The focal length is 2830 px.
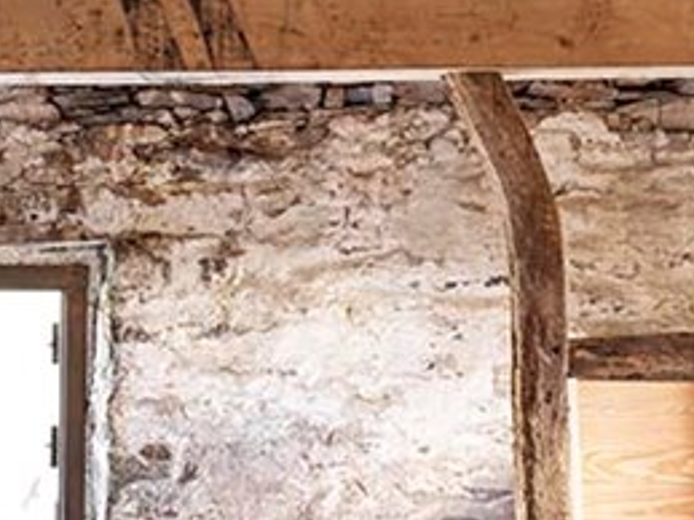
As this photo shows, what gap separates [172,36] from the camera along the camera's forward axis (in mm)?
5694

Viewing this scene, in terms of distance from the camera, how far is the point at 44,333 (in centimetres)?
1062

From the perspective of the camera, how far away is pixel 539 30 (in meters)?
5.76

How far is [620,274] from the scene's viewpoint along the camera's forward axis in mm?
7316

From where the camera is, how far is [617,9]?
5759 millimetres

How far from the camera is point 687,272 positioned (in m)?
7.32

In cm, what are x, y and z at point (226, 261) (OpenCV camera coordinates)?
(-32, 0, 715)

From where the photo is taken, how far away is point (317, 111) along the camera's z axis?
718 cm

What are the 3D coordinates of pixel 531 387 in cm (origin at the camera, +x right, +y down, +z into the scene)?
(35, 25, 573)

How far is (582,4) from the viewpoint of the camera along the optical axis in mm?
5757

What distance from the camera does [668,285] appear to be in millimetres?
7321
